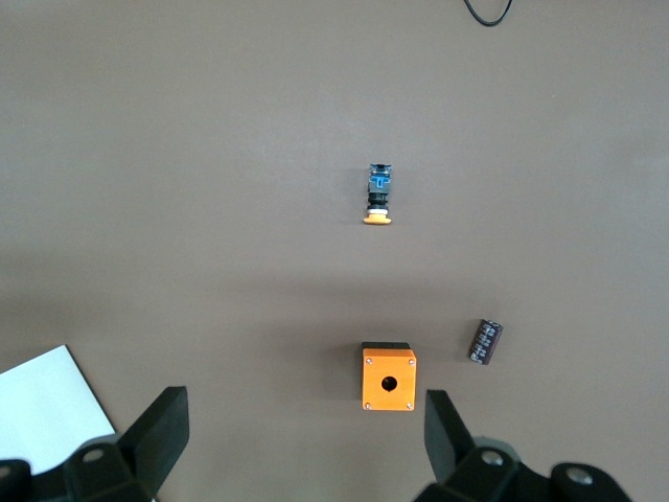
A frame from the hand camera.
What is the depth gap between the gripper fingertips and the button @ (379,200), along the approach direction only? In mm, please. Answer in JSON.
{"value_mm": 407}
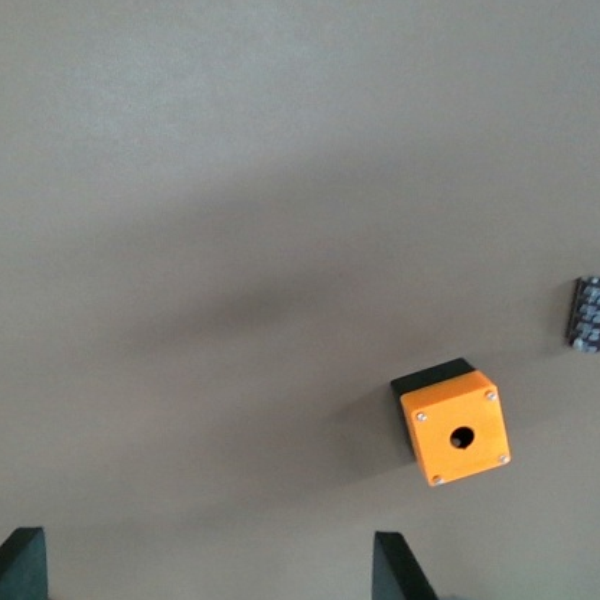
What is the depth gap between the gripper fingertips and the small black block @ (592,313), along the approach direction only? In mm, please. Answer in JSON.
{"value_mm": 317}
